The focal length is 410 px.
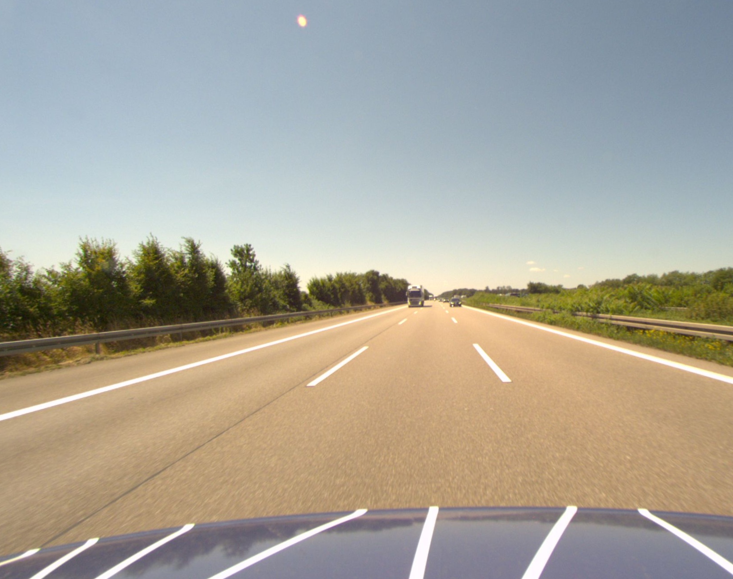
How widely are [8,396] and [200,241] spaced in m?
15.9

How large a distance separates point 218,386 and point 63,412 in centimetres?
237

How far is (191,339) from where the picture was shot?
21251mm

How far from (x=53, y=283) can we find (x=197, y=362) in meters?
8.26

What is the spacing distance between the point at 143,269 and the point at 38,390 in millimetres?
12173

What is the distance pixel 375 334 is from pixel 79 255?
38.7 feet

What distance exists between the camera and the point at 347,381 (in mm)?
8417

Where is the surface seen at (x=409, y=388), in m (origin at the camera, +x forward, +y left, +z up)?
(7.36, -0.84, -1.82)

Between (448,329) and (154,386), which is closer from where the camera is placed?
(154,386)

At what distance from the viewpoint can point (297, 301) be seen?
1576 inches

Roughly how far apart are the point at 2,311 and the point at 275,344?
776 centimetres

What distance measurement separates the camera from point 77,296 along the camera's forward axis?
17.8 meters

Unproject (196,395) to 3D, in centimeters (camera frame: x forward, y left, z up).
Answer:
(804, 299, -195)

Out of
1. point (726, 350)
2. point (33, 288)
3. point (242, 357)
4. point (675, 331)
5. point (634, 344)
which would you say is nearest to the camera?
point (726, 350)

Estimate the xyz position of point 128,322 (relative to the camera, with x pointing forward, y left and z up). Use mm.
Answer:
(19361, 9840, -1457)

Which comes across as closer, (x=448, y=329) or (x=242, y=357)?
(x=242, y=357)

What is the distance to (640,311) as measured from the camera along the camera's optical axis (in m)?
13.7

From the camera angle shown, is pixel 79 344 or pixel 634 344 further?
pixel 79 344

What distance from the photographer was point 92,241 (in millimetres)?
18497

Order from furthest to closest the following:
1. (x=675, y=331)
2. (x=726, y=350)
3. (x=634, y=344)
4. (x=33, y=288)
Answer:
(x=33, y=288) > (x=634, y=344) > (x=675, y=331) > (x=726, y=350)

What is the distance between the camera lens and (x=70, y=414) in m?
7.29

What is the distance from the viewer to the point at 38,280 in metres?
16.2

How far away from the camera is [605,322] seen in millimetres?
13738
